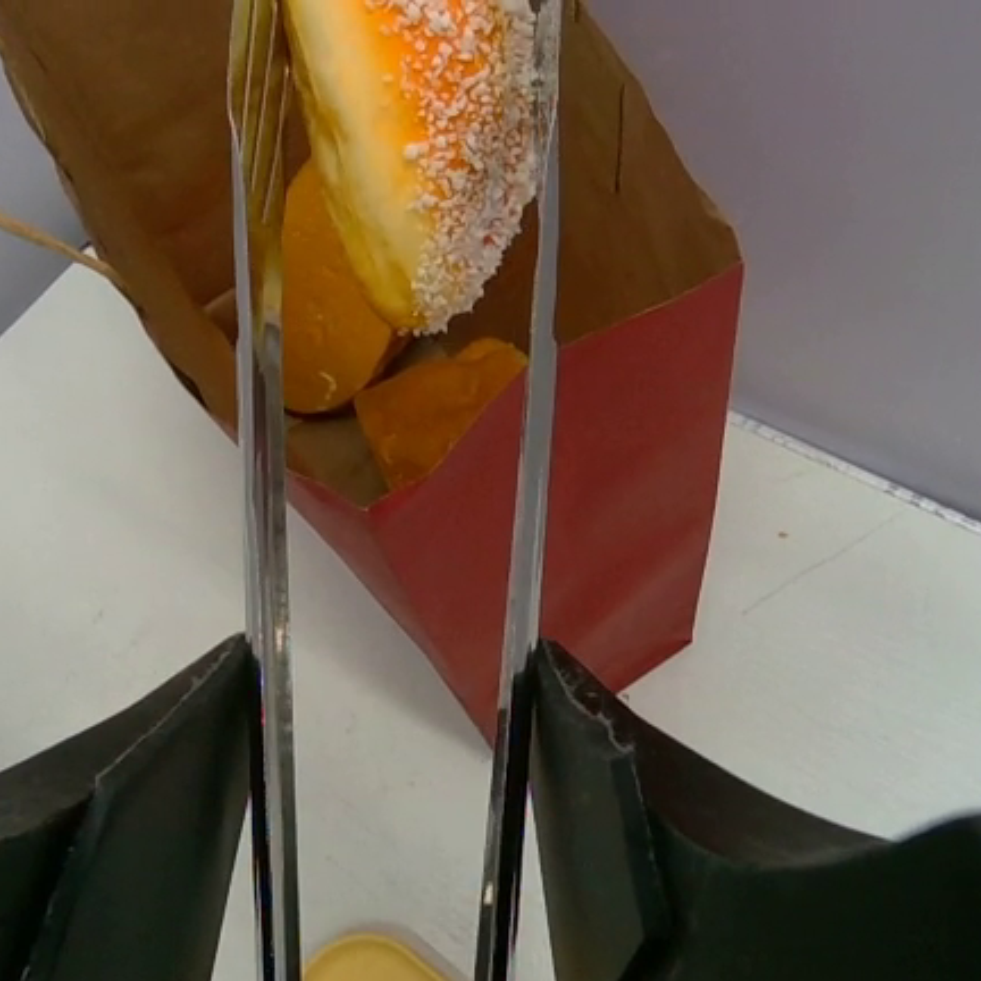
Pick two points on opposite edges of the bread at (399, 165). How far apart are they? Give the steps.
Real span: about 4.0 cm
Edge pixels: (318, 167), (533, 162)
Span in pixels = sqrt((533 - 318)^2 + (167 - 162)^2) = 215 px
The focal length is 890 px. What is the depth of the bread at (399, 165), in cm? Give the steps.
Depth = focal length * real span / span in pixels = 890 * 4.0 / 215 = 16.6 cm
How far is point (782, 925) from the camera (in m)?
0.047
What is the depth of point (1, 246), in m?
0.664
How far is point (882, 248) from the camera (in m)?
0.366
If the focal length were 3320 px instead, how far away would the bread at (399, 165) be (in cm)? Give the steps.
Depth = focal length * real span / span in pixels = 3320 * 4.0 / 215 = 61.8 cm
